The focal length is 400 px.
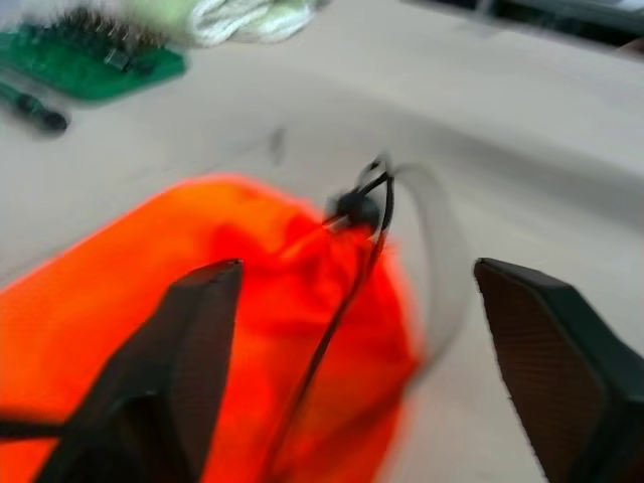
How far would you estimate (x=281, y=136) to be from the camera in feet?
0.918

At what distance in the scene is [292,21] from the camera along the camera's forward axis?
1.539ft

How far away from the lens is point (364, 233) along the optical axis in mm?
193

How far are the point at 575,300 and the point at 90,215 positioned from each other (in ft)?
0.698

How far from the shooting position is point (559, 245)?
0.695ft

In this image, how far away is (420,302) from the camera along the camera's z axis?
17.3 centimetres

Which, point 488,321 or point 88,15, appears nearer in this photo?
point 488,321

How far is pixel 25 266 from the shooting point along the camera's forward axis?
17.4cm

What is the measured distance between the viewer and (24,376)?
127 mm

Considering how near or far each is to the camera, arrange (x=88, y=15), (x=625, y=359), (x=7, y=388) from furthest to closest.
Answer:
(x=88, y=15), (x=7, y=388), (x=625, y=359)

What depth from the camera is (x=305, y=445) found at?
12.7 centimetres

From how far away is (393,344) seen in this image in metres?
0.156

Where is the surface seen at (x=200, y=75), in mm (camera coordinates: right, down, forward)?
(-110, -150, 355)

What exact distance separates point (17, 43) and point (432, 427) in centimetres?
41.8

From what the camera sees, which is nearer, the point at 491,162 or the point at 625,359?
the point at 625,359

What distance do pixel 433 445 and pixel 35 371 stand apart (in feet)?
0.434

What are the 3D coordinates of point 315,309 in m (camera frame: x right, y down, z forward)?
(-0.003, 0.027, 0.160)

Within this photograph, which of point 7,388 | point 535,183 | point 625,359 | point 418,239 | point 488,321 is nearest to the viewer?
point 625,359

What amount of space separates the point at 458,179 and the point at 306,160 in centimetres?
9.7

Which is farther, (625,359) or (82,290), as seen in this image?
(82,290)

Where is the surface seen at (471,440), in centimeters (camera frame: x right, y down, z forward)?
(4.9, 6.6, 13.1)

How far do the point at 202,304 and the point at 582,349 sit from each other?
6.4 centimetres

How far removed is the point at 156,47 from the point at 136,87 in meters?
0.060
